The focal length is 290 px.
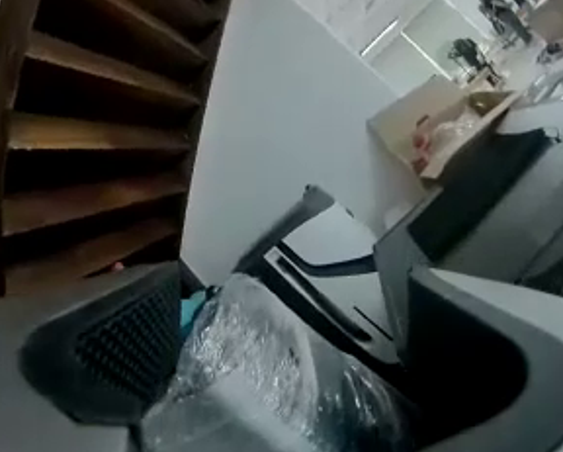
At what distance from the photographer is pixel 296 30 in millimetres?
1525

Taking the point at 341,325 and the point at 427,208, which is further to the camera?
the point at 341,325

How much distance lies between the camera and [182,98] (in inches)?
57.10

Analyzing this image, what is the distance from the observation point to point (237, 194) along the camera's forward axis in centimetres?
181.4

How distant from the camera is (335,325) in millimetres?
1267

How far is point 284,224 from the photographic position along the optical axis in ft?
4.368

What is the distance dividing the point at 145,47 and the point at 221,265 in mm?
1354

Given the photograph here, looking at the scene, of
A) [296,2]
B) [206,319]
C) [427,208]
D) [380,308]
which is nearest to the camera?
[206,319]

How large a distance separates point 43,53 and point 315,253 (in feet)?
4.020

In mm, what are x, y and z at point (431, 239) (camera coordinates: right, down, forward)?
(327, 43, 630)

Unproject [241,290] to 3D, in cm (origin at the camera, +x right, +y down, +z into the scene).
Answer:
(-10.3, 16.9, 79.7)

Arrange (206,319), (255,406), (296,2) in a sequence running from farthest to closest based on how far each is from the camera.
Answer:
(296,2) → (206,319) → (255,406)

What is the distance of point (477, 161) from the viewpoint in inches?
26.13

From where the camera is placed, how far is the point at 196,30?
4.668 ft

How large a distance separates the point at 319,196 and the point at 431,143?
1.795 feet

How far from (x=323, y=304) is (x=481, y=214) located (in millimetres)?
855

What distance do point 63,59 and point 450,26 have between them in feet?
20.739

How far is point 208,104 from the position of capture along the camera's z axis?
1.679m

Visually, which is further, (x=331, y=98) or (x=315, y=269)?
(x=331, y=98)

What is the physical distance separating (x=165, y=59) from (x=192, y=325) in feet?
4.155

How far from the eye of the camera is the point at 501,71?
170.81 inches

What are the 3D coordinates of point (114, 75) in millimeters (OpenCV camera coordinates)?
(-665, -544, 959)

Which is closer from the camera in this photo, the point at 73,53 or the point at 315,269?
the point at 73,53
